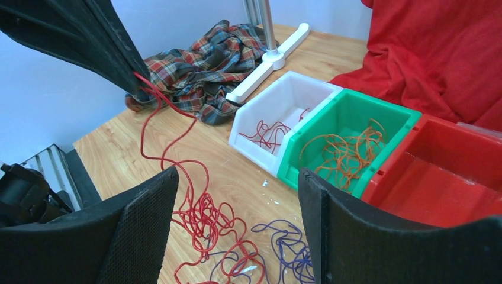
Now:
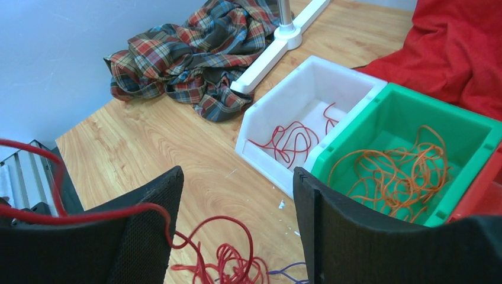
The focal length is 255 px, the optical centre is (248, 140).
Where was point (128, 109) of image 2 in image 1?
[138, 118]
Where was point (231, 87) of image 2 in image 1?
[226, 97]
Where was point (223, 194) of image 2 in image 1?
[218, 178]
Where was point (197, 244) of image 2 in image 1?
[194, 214]
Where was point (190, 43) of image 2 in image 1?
[193, 63]
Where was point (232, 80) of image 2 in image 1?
[227, 92]
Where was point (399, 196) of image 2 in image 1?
[354, 172]
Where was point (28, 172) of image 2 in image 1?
[49, 169]
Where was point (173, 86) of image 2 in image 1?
[177, 98]
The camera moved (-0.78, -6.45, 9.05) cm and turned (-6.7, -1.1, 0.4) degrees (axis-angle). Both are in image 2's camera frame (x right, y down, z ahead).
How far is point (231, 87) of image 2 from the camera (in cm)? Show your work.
Match in image 1: (226, 97)
Lens distortion: small
Without the rotation = (226, 97) rotated by (6.7, 1.1, -0.4) degrees = (230, 66)
Parallax in y = 66 - 87 = -21 px
Pixels from centre = 66 - 140 = -74 px
Depth = (focal length * move down - pixels from centre * move ahead) / parallax = (255 * (-6.45) - (-74) * 9.05) / (-21) = (-1644.75 - (-669.7)) / (-21) = -975.05 / (-21) = 46.4 cm
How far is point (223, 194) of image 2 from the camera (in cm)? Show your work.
Match in image 1: (218, 178)
Lens distortion: small
Without the rotation = (218, 178) rotated by (6.7, 1.1, -0.4) degrees = (223, 148)
Parallax in y = 148 - 194 = -46 px
Pixels from centre = 148 - 140 = 8 px
Depth = (focal length * move down - pixels from centre * move ahead) / parallax = (255 * (-6.45) - 8 * 9.05) / (-46) = (-1644.75 - 72.4) / (-46) = -1717.15 / (-46) = 37.3 cm
